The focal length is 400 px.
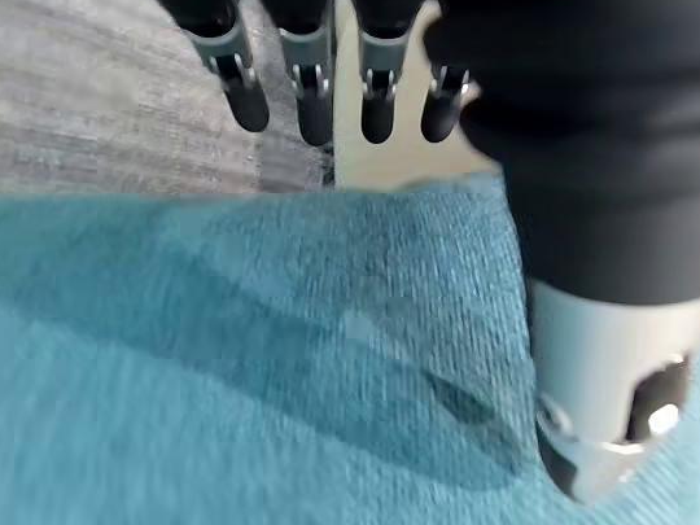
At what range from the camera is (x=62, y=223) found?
13.8 centimetres

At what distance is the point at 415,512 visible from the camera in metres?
0.09

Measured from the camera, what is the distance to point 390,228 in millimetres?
136

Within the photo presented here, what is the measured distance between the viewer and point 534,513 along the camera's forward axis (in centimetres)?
9.0

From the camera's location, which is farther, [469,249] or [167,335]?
[469,249]

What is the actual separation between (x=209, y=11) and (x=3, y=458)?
0.349 feet

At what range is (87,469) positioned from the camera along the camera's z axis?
87mm

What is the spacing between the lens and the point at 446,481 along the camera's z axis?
91mm

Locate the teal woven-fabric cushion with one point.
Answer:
(215, 385)

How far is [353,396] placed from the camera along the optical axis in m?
0.10

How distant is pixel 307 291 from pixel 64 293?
69 millimetres

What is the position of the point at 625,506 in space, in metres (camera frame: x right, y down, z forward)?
(0.065, 0.058, 0.094)

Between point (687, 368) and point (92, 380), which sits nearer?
point (687, 368)

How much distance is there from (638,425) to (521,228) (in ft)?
0.13

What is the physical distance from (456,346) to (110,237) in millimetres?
113

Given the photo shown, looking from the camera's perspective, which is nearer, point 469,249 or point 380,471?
point 380,471

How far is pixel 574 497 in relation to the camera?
0.08 metres

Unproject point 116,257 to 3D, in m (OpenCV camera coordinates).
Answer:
(-0.072, -0.001, 0.126)
